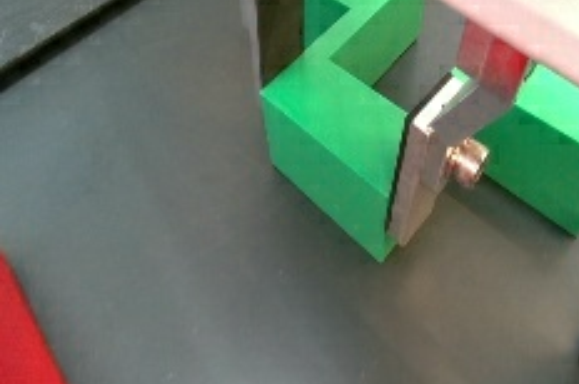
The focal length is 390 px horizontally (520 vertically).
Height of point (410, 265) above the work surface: 0.0 cm.
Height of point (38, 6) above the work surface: 1.8 cm.
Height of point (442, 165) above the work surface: 3.8 cm.
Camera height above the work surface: 12.4 cm.
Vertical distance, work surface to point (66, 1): 1.5 cm.
